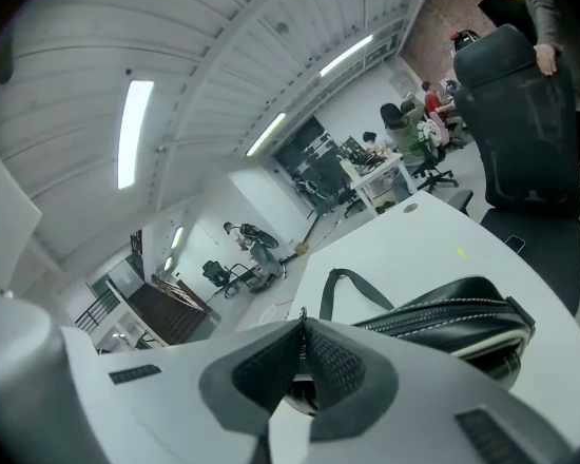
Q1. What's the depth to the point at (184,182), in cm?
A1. About 305.5 cm.

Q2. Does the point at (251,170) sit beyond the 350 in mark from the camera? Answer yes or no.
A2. No.

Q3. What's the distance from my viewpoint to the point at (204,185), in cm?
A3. About 357.3 cm.

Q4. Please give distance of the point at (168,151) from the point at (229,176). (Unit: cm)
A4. About 151.6 cm.

